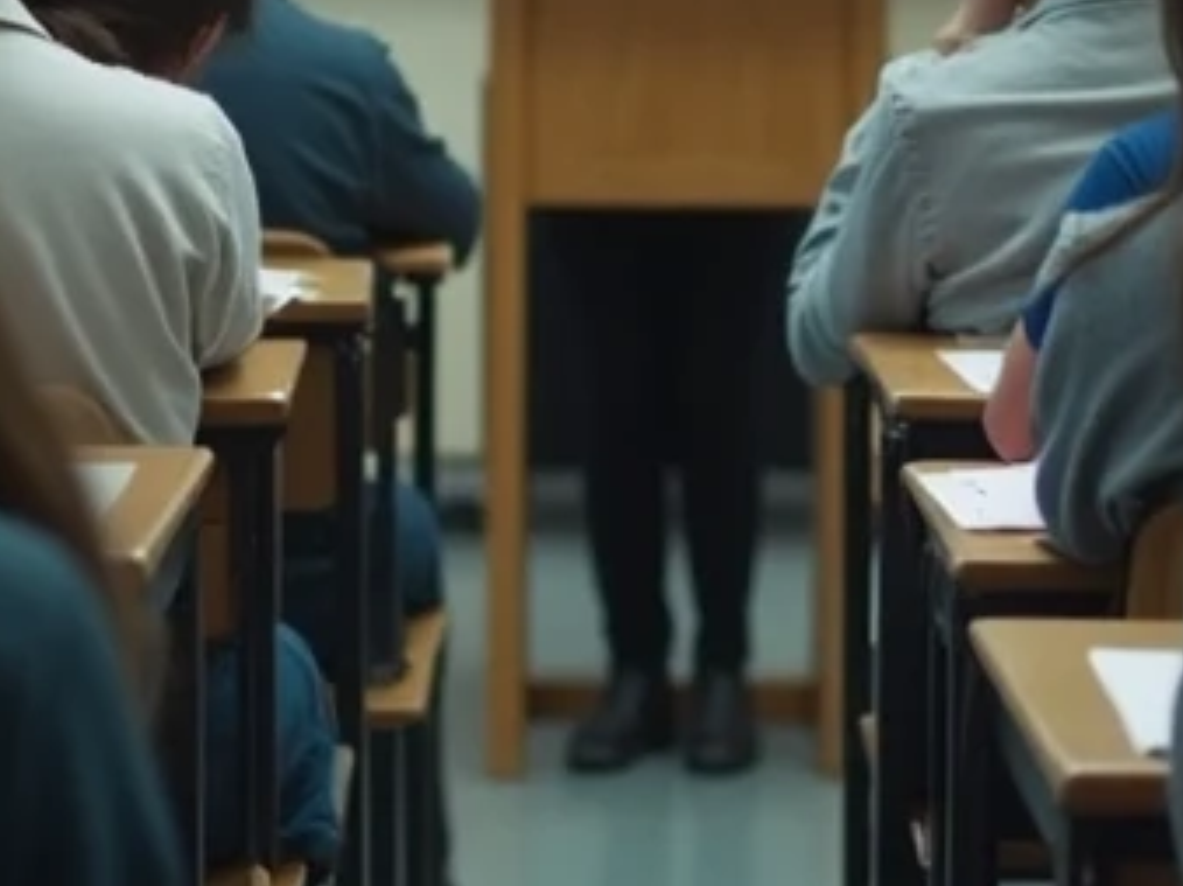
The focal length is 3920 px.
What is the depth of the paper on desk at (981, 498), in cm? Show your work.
Edges: (919, 480), (1034, 477)
Real span ≈ 7.1 cm
Span in the image = √((1034 − 919)² + (480 − 477)²) = 115 px
Distance from the camera = focal length × real span ÷ span in the image = 3920 × 7.1 ÷ 115 = 242.0 cm
